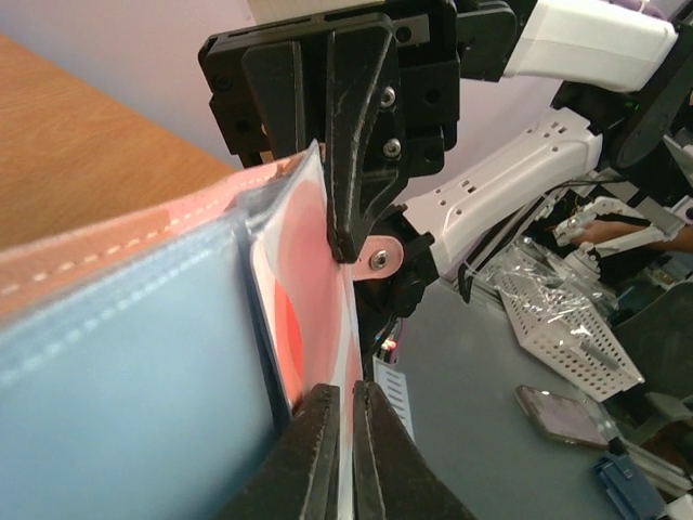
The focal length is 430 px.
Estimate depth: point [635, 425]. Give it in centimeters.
approx. 156.1 centimeters
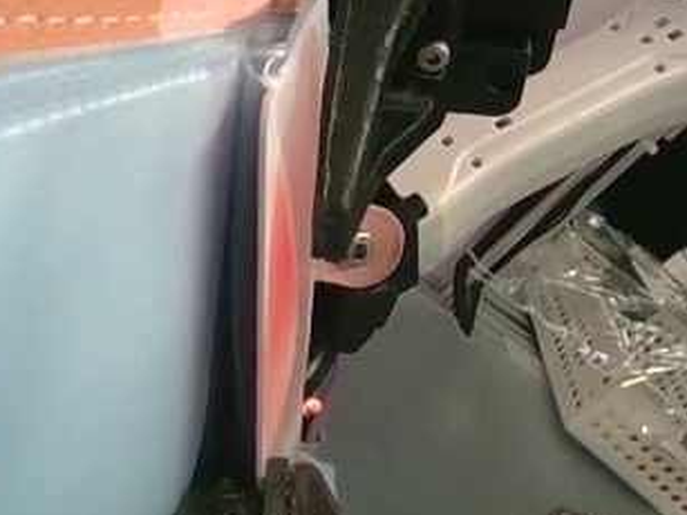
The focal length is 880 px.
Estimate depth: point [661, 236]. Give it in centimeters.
approx. 141.4 centimeters
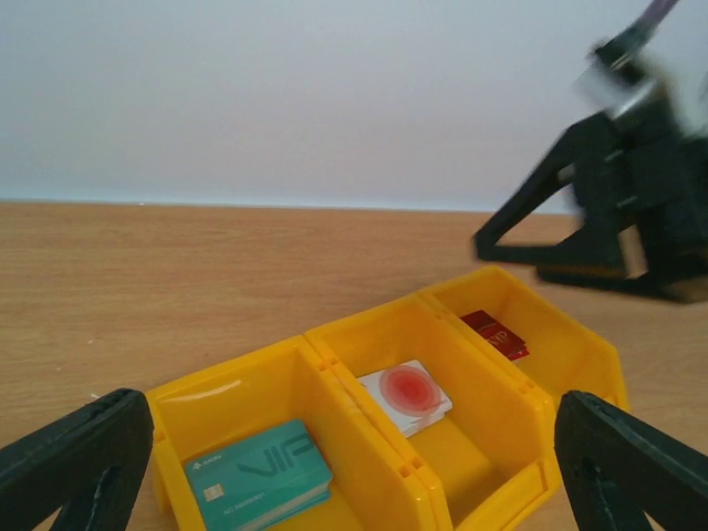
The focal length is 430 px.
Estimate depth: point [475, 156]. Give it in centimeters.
approx. 71.6 centimeters
